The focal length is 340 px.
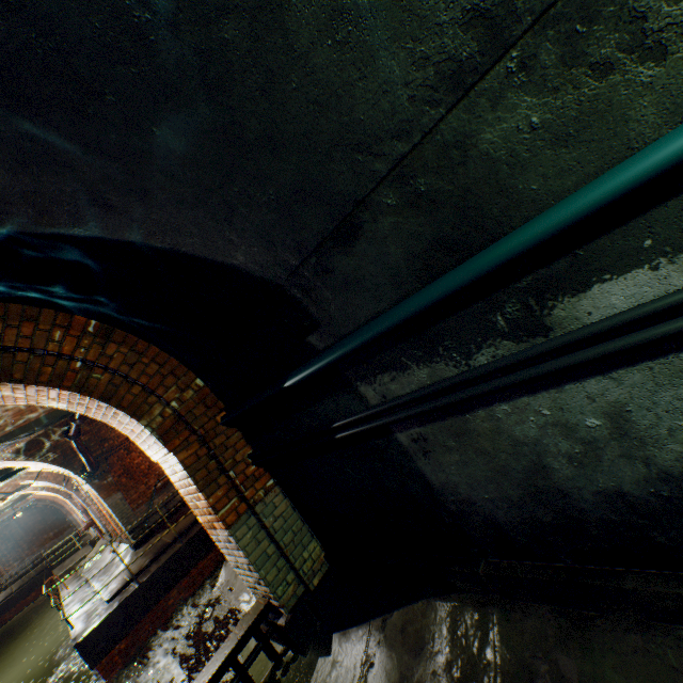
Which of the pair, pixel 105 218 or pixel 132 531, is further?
pixel 132 531

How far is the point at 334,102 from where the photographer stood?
59.7 inches

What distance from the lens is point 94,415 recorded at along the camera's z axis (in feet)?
12.1

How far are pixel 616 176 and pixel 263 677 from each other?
5004 mm

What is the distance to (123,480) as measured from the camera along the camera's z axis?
11.2 m

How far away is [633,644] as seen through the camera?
184 centimetres

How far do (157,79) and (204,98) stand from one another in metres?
0.21

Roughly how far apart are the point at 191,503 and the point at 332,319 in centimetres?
302

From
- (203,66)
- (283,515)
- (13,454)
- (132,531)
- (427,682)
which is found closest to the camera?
(203,66)

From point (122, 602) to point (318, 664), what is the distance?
8000mm

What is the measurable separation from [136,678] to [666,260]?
40.5 ft

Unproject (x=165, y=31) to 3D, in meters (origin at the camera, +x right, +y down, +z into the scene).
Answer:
(-0.72, -1.28, 1.41)

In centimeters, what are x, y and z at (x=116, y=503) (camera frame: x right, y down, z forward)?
(-706, 508, 1073)

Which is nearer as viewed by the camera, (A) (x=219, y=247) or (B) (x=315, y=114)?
(B) (x=315, y=114)

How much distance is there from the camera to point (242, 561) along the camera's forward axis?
146 inches

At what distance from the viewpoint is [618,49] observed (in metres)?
1.10

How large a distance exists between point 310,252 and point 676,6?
167 centimetres

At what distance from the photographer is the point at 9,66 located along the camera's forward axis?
4.87 feet

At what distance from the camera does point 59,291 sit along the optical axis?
116 inches

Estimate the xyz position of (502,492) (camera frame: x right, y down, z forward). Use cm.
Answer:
(104, 97, 220)

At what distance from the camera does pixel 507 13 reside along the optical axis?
1.16 m

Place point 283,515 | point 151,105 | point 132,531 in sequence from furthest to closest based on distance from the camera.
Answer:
point 132,531 → point 283,515 → point 151,105
